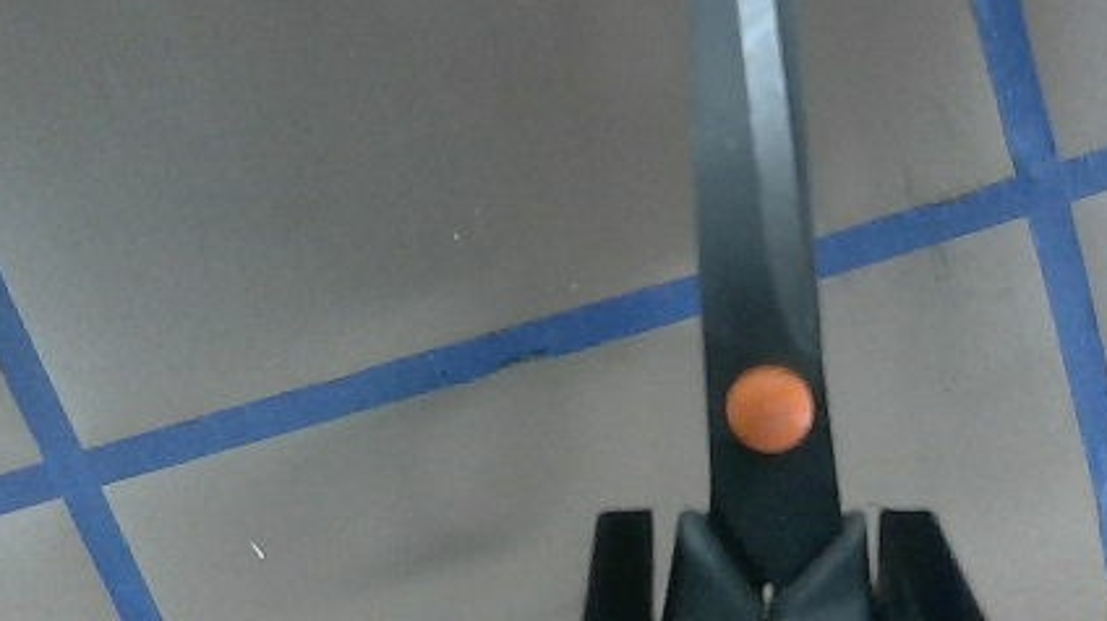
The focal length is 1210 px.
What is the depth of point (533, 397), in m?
0.28
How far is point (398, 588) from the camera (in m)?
0.29
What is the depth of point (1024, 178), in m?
0.28
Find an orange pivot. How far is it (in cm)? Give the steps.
Position in the image: (768, 408)
Edge pixels: (724, 410), (815, 410)
Size in pixels = 815 - 724 = 91 px
True size ≈ 1.1 cm
Depth = focal length * true size / size in pixels = 1210 * 1.1 / 91 = 14.6 cm
